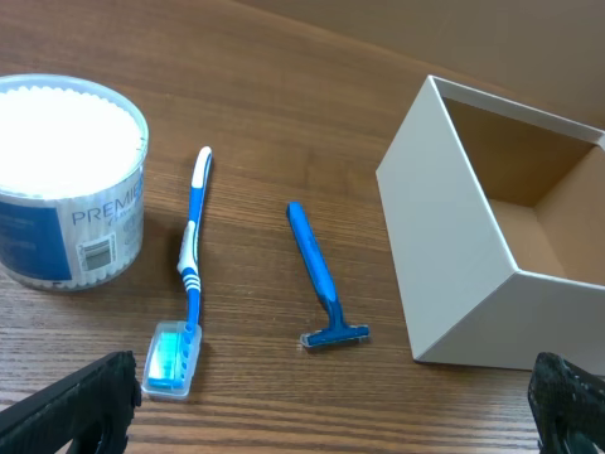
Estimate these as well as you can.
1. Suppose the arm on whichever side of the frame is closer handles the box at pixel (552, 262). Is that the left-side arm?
no
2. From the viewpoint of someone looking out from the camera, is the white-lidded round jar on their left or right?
left
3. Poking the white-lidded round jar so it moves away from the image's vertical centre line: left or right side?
right
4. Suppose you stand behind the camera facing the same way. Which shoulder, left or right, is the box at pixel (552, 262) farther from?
left
